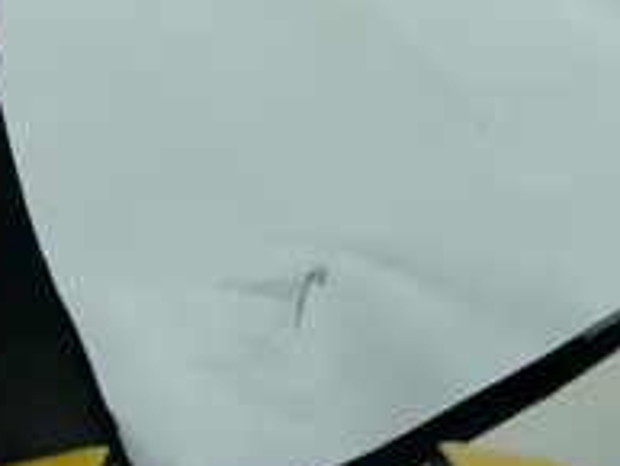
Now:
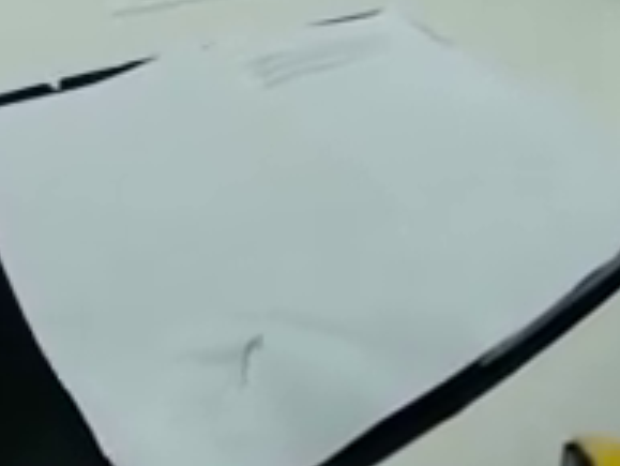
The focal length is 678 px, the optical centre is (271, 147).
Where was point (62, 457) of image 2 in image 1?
[50, 398]
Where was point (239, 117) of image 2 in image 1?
[315, 1]
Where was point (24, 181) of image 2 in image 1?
[49, 43]
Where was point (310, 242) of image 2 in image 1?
[392, 157]
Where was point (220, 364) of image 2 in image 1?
[269, 297]
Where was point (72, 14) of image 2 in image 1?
out of view
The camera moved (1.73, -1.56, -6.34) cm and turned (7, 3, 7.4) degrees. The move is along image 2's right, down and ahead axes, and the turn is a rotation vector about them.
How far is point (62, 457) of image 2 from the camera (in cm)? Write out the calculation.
Same point in image 1: (50, 398)
Lens distortion: too large to triangulate
Estimated depth ~ 22.8 cm
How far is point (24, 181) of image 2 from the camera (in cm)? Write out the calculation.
Same point in image 1: (49, 43)
Lens distortion: too large to triangulate
Estimated depth ~ 35.4 cm
